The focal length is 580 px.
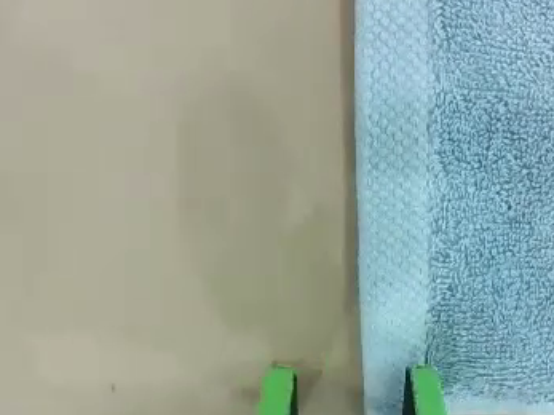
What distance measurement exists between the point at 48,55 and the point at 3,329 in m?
0.077

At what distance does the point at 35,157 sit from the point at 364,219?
8.4cm

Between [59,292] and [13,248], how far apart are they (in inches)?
0.69

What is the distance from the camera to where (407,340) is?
151mm

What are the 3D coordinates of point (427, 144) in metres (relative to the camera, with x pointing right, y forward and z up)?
(0.036, 0.137, 0.016)

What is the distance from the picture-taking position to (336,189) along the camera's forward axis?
14.0cm

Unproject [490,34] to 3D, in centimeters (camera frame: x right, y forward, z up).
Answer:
(5.1, 12.9, 4.3)

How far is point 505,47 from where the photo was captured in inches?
5.10

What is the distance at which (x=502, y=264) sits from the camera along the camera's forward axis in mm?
145

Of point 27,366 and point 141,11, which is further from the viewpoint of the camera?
point 27,366

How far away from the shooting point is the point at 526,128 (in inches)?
5.32

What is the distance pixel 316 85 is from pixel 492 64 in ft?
0.141

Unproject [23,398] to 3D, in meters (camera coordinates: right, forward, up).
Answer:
(-0.078, 0.157, -0.056)

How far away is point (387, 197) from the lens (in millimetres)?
140

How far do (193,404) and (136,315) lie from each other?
31 mm

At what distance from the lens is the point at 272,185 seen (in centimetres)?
14.0

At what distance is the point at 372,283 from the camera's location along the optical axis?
147 millimetres

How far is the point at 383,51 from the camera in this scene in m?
0.131

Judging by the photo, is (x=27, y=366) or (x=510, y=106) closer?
(x=510, y=106)

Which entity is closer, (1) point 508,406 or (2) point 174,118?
(2) point 174,118

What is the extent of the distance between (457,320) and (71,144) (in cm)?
11.1
